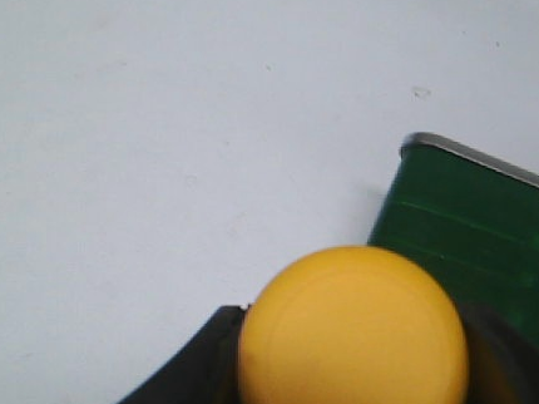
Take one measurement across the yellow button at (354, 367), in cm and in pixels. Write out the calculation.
Real size ≈ 3.8 cm
Endpoints: (238, 367), (466, 367)
Apparent size = 466 - 238 = 228 px
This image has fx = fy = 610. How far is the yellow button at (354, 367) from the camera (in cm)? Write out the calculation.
Depth = focal length × real size / apparent size = 610 × 3.8 / 228 = 10.2 cm
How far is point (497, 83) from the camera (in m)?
0.335
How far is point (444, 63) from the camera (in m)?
0.336
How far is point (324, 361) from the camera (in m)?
0.099
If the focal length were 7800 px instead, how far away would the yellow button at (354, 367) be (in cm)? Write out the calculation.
Depth = focal length × real size / apparent size = 7800 × 3.8 / 228 = 130.0 cm
